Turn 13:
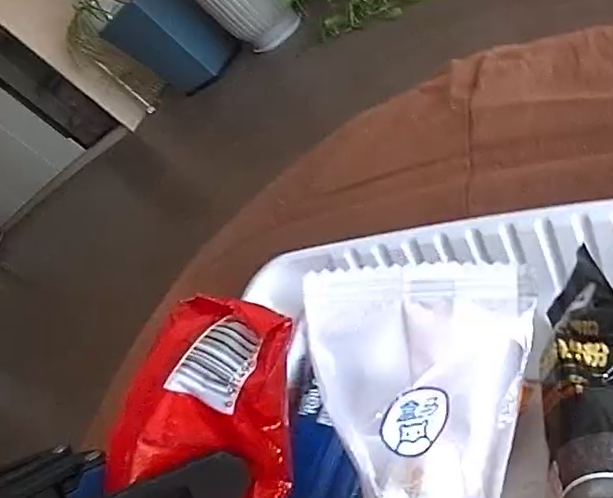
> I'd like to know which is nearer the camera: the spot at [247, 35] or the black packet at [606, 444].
black packet at [606, 444]
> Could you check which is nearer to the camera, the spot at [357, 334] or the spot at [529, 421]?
spot at [357, 334]
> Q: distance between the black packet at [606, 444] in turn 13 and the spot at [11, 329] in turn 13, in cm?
328.6
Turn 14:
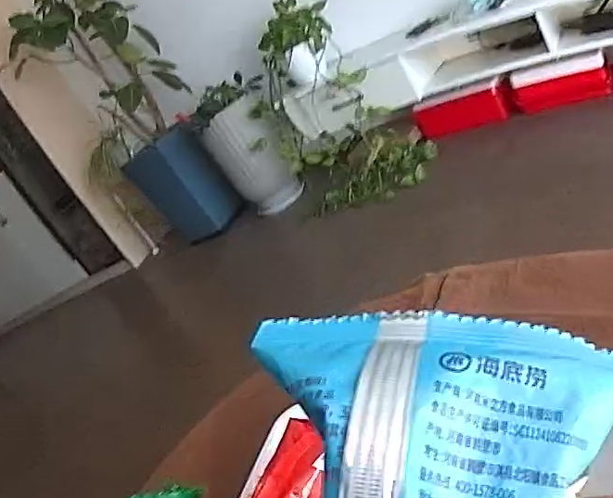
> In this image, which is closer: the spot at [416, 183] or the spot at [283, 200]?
spot at [416, 183]
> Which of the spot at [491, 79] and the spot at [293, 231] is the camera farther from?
spot at [293, 231]
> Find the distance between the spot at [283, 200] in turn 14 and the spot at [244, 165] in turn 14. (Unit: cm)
23.4
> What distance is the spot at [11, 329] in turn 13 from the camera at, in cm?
288.4
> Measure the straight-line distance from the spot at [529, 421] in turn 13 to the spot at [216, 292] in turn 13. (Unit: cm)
23.4
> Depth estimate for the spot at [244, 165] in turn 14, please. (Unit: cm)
236.7
